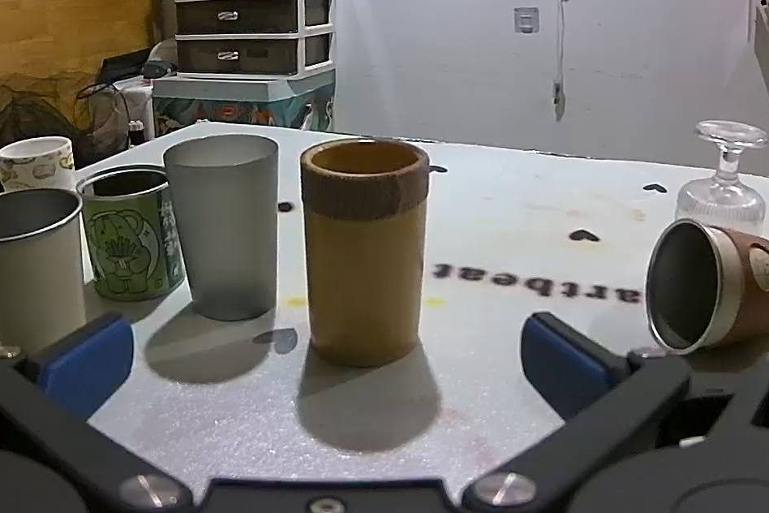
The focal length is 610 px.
- If the image is given a quarter turn counterclockwise, would the brown tumbler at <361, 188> end up below or above the beige cup at <45, 159>?
[A] below
[B] above
- [B]
- To grab the small cup at <762, 287> from the side while staying clear of the brown tumbler, approach from its right or left side, camera's view?
[A] left
[B] right
- [B]
- Which side of the small cup at <762, 287> needs a block so the beige cup at <45, 159> can't slide sideways into it, left or right, from the camera's view?
[A] right
[B] left
- [B]
- Would it be incorrect to say the beige cup at <45, 159> sits farther from the lens than the small cup at <762, 287>?
[A] no
[B] yes
- [A]
